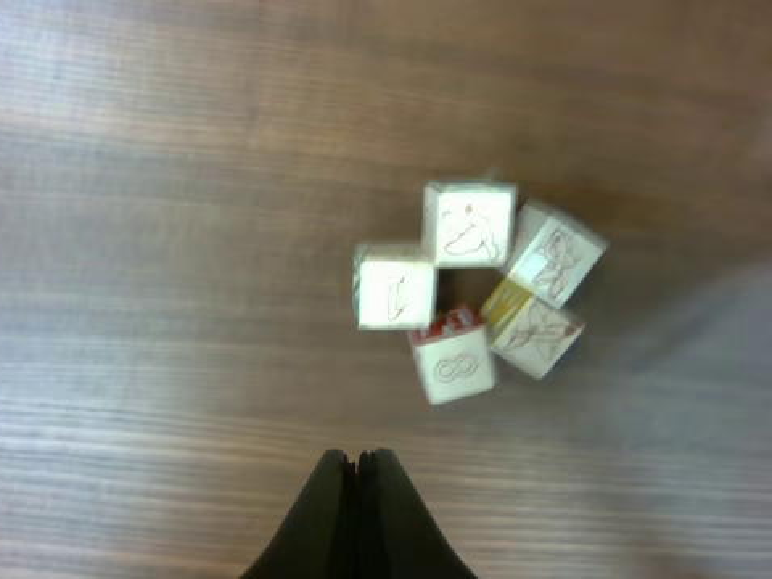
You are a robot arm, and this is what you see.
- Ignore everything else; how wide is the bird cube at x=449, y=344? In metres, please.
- About 0.031 metres
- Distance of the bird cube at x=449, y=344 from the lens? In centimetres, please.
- About 21.8 centimetres
